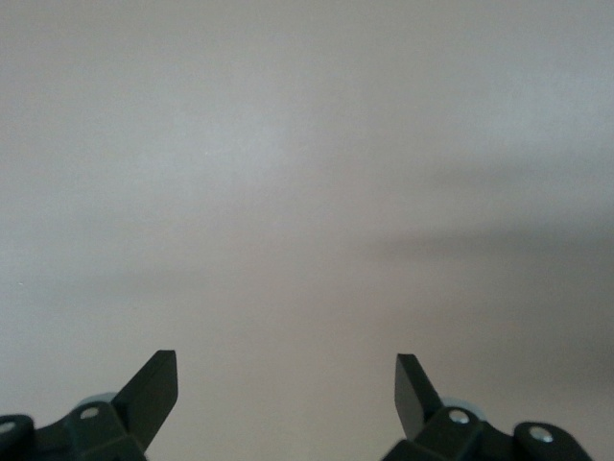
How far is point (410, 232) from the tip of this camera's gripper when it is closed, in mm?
379

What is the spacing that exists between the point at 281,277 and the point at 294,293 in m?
0.030

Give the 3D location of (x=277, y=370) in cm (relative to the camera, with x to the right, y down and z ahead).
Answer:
(-4.9, 20.7, 56.7)

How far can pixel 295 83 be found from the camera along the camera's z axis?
49.0 cm

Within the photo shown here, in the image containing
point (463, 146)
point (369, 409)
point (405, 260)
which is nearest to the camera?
point (463, 146)

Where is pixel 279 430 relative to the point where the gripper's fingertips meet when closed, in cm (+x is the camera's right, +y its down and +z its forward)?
(-3.8, 24.8, 42.2)

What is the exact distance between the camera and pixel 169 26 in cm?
49.5

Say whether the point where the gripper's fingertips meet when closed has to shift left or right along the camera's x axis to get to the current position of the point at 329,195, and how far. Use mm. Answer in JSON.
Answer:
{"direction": "right", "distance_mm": 37}

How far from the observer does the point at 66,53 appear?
51.8 centimetres

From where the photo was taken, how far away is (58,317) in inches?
23.46

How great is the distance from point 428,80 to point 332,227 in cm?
22.6

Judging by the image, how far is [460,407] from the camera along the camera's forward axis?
0.355 feet

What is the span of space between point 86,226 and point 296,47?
0.404 m

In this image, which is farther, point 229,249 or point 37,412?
point 37,412

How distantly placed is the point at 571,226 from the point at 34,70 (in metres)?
0.771

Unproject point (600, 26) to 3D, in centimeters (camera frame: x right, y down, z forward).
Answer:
(34.3, -24.6, 43.9)

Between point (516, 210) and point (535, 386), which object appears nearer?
point (516, 210)

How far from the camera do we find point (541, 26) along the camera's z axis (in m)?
0.445

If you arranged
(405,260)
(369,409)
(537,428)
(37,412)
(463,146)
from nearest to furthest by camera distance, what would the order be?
(537,428), (463,146), (405,260), (369,409), (37,412)

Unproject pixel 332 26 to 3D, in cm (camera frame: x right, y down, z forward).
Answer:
(2.9, -26.6, 47.2)

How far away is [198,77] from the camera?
50.3cm

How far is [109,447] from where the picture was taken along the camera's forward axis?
86 mm

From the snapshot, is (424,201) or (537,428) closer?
(537,428)

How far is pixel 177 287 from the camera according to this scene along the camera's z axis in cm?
56.2

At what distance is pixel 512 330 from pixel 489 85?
33.0 centimetres

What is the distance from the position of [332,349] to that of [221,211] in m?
0.259

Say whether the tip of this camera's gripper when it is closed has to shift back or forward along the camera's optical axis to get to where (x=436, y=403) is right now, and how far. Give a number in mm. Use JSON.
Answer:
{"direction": "back", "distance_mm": 49}
